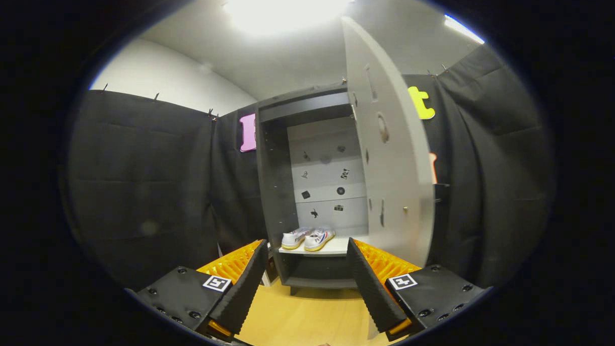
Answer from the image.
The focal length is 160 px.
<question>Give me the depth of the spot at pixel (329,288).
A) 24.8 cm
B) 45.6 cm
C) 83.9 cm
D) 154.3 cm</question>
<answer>B</answer>
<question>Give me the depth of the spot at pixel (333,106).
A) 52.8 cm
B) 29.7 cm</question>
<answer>A</answer>
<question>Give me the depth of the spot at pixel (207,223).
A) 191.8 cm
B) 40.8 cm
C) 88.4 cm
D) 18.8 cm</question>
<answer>C</answer>
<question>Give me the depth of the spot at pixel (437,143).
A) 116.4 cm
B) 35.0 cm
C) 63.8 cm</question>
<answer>C</answer>
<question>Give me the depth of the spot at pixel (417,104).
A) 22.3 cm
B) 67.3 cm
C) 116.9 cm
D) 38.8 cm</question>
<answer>B</answer>
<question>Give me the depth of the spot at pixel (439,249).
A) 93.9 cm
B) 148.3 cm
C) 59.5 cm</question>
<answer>C</answer>
